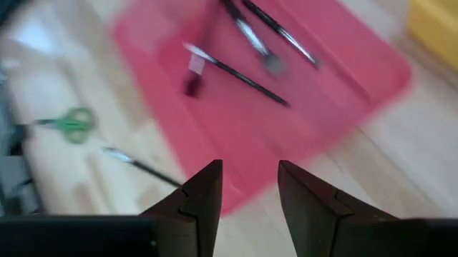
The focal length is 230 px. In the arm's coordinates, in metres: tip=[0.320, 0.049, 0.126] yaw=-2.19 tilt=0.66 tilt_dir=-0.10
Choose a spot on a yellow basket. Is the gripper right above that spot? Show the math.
Yellow basket: at (433, 16)
Spot straight below the gripper: (288, 173)
Gap right in the image ≈ 0.116 m
Gap up in the image ≈ 0.113 m
Image right, in the arm's axes = (cos(yaw), sin(yaw)) = (cos(-2.19), sin(-2.19)) = (-0.580, -0.814)
Image up, in the arm's axes = (-sin(yaw), cos(yaw)) = (0.814, -0.580)
Move = gap right × image right + gap up × image up = 0.116 × (-0.580, -0.814) + 0.113 × (0.814, -0.580) = (0.025, -0.160) m
New position = tip + move = (0.320, 0.049) + (0.025, -0.160) = (0.345, -0.111) m
Distance to move = √(0.025² + (-0.160)²) = 0.162 m
Lined up (within 0.02 m)? 0.162 ≥ 0.02, so no
